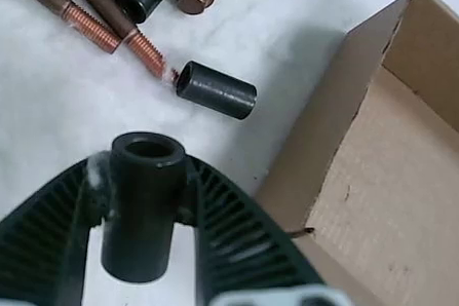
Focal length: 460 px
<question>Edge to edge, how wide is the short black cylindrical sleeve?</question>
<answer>1.9 cm.</answer>
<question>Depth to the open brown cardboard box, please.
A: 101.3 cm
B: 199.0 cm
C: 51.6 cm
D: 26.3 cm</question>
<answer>D</answer>
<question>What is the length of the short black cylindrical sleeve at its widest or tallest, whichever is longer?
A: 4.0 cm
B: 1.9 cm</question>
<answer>A</answer>
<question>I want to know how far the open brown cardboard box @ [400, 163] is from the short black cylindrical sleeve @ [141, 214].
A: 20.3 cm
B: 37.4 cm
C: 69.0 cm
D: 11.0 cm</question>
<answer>A</answer>
